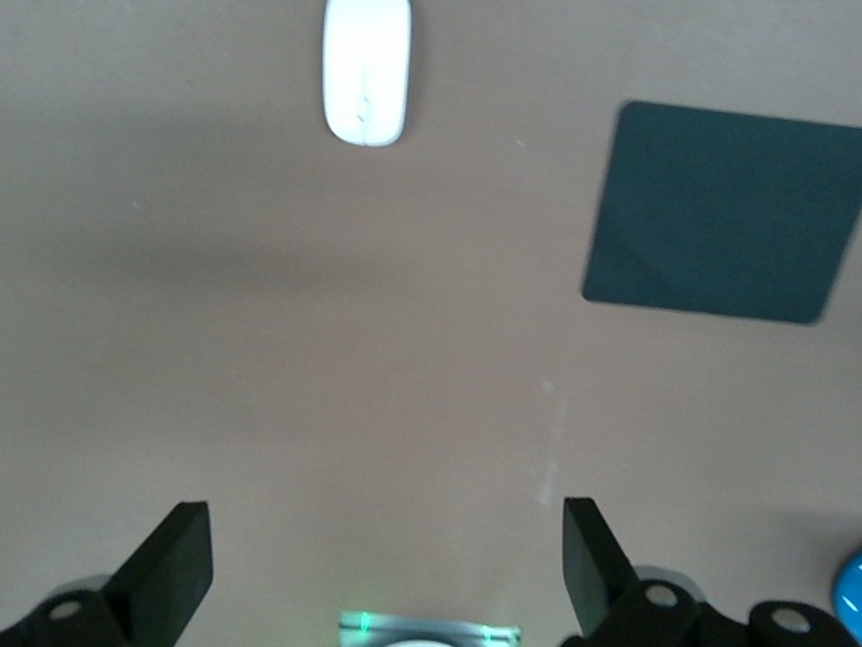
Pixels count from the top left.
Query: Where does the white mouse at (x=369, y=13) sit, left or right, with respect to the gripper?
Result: Horizontally, the white mouse at (x=369, y=13) is offset from the gripper to the left.
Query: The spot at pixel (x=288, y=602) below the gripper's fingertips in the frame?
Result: Yes.
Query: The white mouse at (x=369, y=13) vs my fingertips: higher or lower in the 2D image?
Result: The white mouse at (x=369, y=13) is higher in the 2D image.
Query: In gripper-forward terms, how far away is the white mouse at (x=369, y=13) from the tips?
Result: Along the gripper's pointing direction, the white mouse at (x=369, y=13) lies ahead of the fingertips by 27.0cm.
